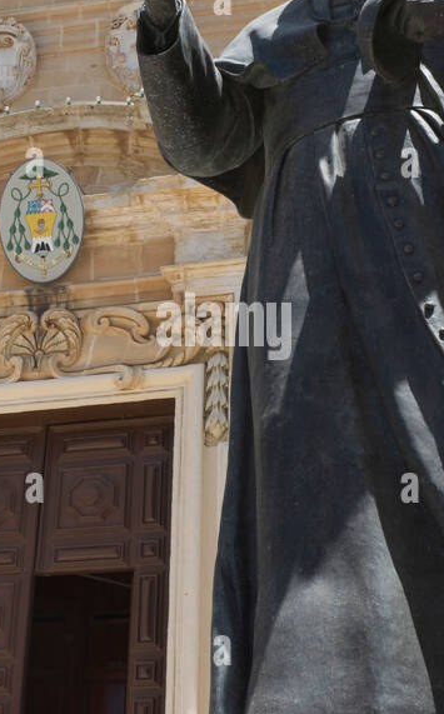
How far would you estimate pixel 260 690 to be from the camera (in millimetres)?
2092

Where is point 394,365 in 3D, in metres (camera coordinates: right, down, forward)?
(0.34, 0.02, 2.37)

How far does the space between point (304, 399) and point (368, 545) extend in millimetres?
360

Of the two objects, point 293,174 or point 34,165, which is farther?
point 34,165

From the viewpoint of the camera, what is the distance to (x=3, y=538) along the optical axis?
8038 millimetres

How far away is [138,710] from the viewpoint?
7.14 meters

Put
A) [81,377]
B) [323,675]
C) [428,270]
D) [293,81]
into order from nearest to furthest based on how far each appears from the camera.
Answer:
[323,675]
[428,270]
[293,81]
[81,377]

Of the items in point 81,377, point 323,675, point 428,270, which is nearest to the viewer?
point 323,675

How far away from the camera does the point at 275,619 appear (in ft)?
7.13

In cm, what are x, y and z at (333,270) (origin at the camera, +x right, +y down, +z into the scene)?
(24, -18, 258)

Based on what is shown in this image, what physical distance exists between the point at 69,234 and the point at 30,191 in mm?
485

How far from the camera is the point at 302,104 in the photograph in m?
2.90

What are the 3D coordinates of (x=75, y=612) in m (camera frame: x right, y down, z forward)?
(-1.42, 2.48, 11.70)

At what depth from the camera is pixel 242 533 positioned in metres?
2.53

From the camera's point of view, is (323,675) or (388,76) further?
(388,76)

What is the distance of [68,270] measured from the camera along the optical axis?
8.51 m

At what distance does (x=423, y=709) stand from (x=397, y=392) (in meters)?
0.61

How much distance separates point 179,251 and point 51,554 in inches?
86.2

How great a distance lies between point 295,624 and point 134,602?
562cm

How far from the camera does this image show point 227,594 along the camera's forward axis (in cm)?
243

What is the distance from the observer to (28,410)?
26.9 feet

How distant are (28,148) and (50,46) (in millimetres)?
1315

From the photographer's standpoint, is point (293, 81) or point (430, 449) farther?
point (293, 81)
